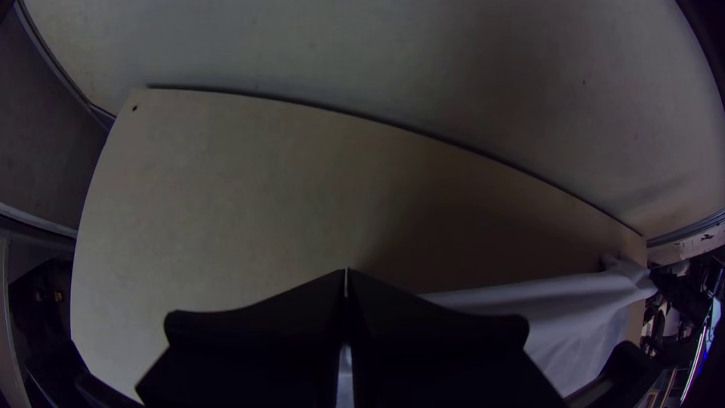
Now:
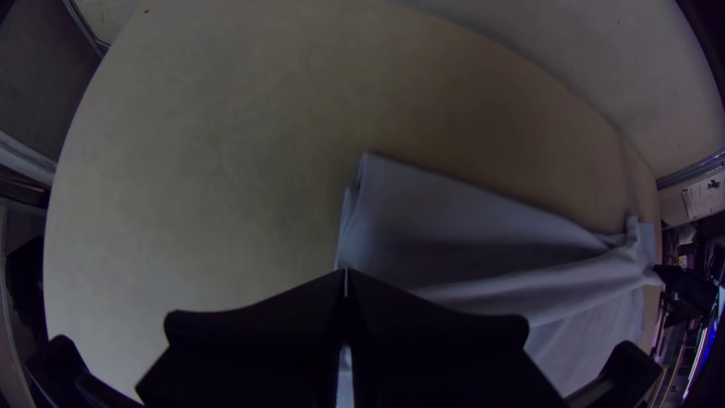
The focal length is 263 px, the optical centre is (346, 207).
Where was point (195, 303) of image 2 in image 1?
out of view
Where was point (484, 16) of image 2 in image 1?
[498, 134]
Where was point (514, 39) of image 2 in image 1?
[524, 154]
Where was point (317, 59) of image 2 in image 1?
[318, 218]
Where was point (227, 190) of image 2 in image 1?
hidden
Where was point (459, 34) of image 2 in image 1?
[468, 154]
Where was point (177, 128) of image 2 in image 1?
[190, 286]
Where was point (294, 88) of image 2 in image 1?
[296, 258]
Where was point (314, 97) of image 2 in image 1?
[315, 270]
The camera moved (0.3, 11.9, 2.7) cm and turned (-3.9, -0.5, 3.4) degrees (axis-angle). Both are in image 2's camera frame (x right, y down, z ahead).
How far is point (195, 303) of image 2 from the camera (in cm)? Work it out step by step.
Match in image 1: out of view, so can't triangulate
Depth ~ 13.7 cm
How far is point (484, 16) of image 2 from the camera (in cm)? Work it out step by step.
Match in image 1: (498, 134)
Lens distortion: too large to triangulate
Depth ~ 21.4 cm
